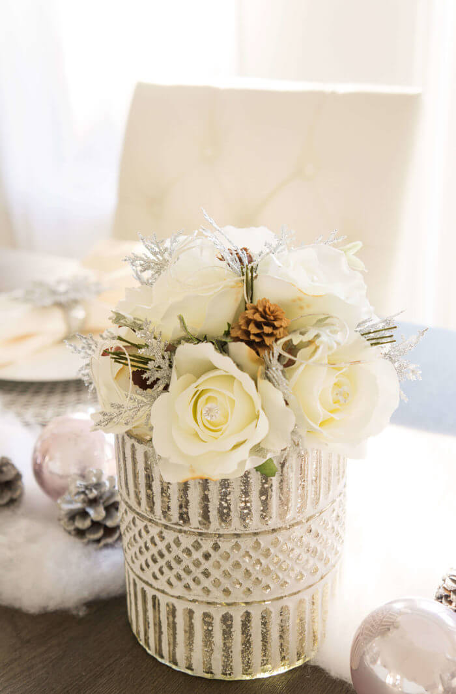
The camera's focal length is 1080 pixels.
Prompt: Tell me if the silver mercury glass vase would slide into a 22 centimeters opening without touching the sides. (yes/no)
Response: yes

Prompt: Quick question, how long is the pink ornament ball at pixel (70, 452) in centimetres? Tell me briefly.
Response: About 7.3 centimeters, I think.

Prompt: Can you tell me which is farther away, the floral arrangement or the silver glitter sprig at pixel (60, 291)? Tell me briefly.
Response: The more distant is the silver glitter sprig.

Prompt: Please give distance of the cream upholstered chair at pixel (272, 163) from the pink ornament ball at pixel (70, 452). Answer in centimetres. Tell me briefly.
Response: My estimate is 76.5 centimeters.

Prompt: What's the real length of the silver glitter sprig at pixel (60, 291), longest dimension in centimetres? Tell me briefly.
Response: Maybe 10.4 centimeters.

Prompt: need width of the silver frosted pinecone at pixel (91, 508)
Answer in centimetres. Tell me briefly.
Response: That'd be about 4.8 centimeters.

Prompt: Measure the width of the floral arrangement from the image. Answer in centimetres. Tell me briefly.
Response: Roughly 20.7 centimeters.

